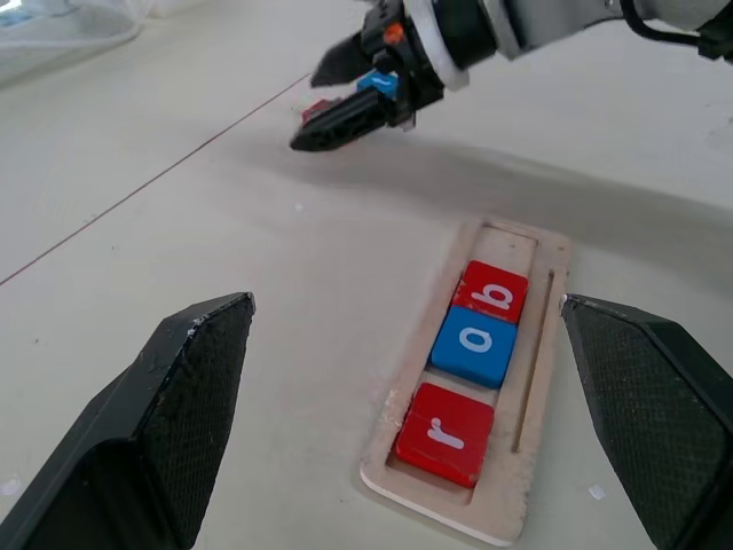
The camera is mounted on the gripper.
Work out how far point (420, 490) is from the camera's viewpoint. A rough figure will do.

155 mm

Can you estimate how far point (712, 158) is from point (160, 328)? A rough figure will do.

385 mm

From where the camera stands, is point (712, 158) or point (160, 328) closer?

point (160, 328)

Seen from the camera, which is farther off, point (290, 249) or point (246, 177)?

point (246, 177)

